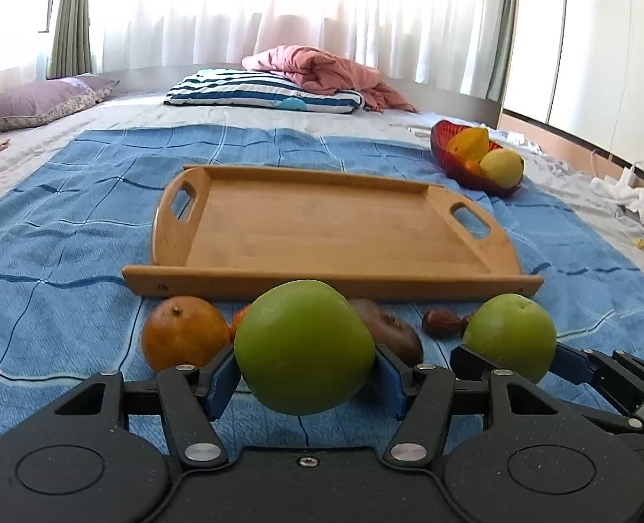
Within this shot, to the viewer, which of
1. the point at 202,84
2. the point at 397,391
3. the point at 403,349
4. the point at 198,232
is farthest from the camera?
the point at 202,84

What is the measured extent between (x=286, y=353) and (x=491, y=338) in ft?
0.374

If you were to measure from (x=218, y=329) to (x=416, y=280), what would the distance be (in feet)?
0.526

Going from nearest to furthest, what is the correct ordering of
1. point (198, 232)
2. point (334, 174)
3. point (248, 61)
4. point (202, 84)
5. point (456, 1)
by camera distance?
point (198, 232), point (334, 174), point (202, 84), point (248, 61), point (456, 1)

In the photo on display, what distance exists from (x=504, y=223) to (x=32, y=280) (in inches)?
23.01

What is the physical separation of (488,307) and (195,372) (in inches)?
6.18

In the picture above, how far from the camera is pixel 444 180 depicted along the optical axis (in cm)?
58.7

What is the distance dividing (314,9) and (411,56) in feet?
1.860

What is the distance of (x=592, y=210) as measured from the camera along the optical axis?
65.3 centimetres

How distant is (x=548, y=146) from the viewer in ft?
4.309

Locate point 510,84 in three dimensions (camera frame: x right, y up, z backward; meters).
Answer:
(1.019, 0.946, -1.515)

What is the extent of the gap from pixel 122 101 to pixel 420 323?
151.1cm

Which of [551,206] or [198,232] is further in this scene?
[551,206]

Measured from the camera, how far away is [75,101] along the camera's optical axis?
1.041 m

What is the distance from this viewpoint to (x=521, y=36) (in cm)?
133.1

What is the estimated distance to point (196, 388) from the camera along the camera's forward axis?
96mm

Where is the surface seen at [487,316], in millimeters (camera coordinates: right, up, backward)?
(92, -30, -178)

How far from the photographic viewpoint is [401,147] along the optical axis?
2.404ft

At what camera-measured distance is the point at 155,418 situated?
0.506 feet

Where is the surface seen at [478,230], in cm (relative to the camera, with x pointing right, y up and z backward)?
(20.8, 4.1, -43.4)

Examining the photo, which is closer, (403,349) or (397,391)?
(397,391)

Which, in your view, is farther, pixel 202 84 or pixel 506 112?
pixel 506 112

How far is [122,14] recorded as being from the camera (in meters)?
1.200
